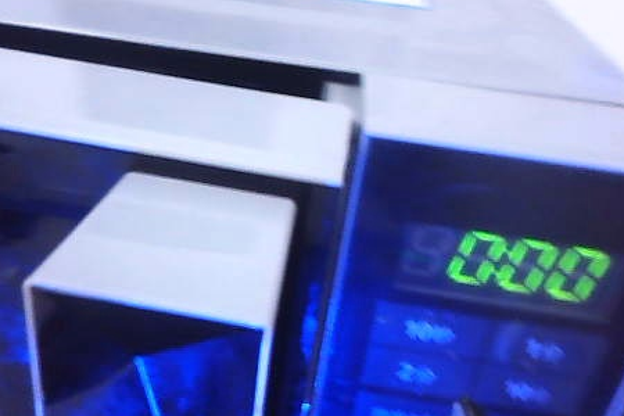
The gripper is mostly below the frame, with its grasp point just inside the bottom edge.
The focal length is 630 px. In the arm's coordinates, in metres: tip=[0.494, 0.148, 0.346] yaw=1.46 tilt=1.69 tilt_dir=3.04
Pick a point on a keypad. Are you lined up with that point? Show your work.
Keypad: at (458, 386)
Spot straight below the gripper: (226, 408)
Error right in the image ≈ 0.056 m
Error up in the image ≈ 0.054 m
Image right, in the arm's axes = (cos(yaw), sin(yaw)) = (cos(1.46), sin(1.46)) = (0.111, 0.994)
Image up, in the arm's axes = (-sin(yaw), cos(yaw)) = (-0.994, 0.111)
Move = error right × image right + error up × image up = 0.056 × (0.111, 0.994) + 0.054 × (-0.994, 0.111) = (-0.047, 0.062) m
New position = tip + move = (0.494, 0.148) + (-0.047, 0.062) = (0.447, 0.210) m
Length of the move = √((-0.047)² + 0.062²) = 0.078 m
Lined up (within 0.02 m)? 0.078 ≥ 0.02, so no
